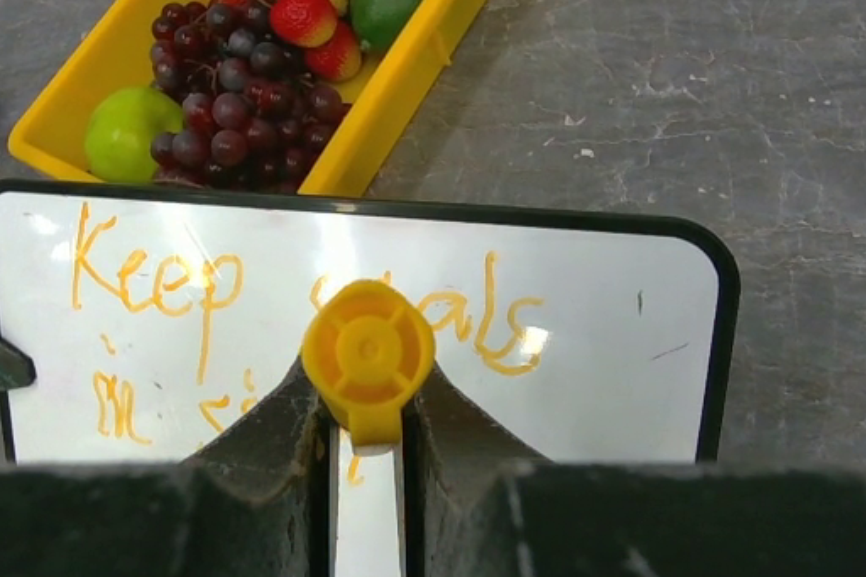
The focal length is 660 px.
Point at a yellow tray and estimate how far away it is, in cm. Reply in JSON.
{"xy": [110, 61], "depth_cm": 47.5}
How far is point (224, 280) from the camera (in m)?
0.251
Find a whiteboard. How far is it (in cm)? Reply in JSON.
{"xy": [159, 307], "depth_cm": 26.4}
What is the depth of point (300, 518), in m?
0.064
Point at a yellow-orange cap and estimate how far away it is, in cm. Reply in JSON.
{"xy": [369, 344], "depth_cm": 8.4}
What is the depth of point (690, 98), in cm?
37.0
